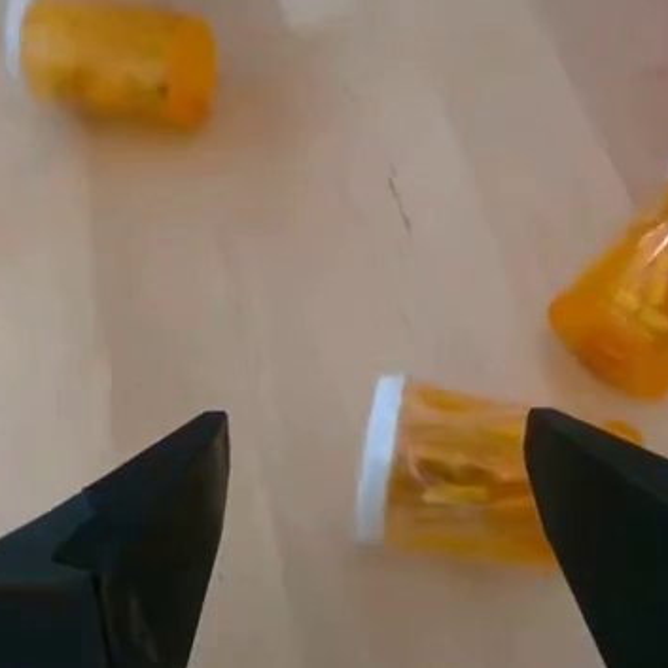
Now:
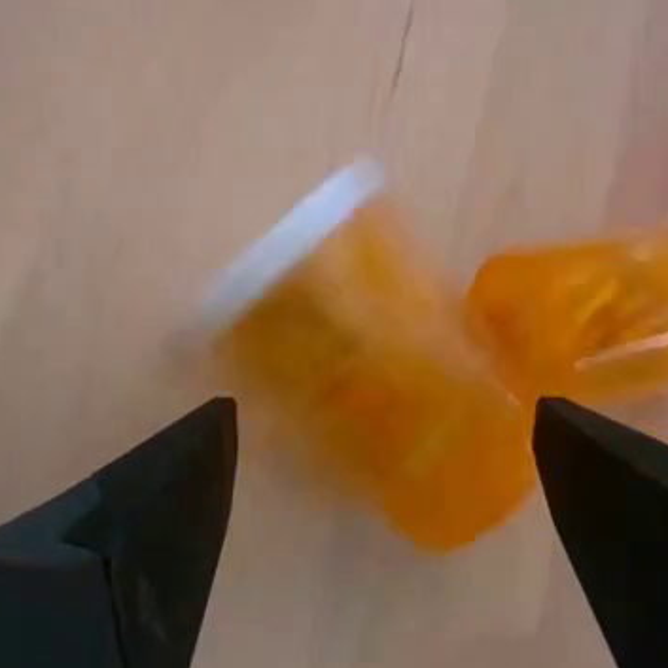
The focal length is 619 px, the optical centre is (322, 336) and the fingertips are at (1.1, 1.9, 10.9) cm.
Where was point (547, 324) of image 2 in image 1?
[623, 338]
